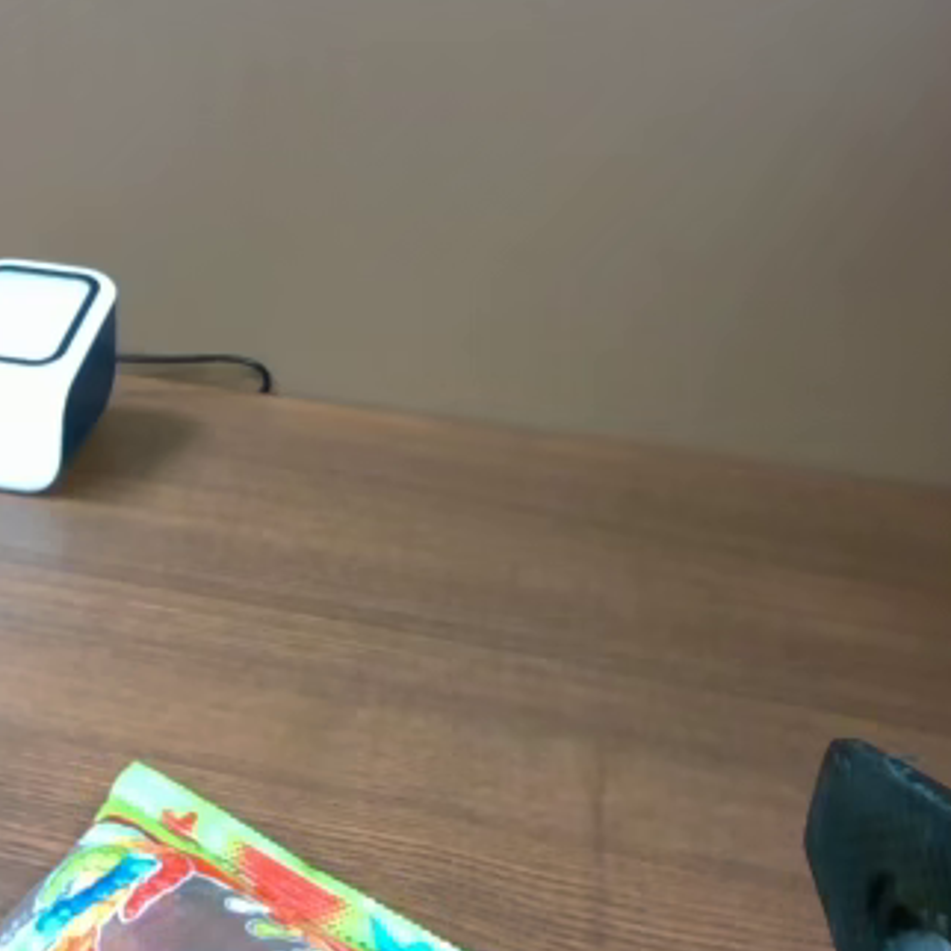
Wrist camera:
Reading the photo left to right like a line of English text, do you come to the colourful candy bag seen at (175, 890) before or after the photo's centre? Before
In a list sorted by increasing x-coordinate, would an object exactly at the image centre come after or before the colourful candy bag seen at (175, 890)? After
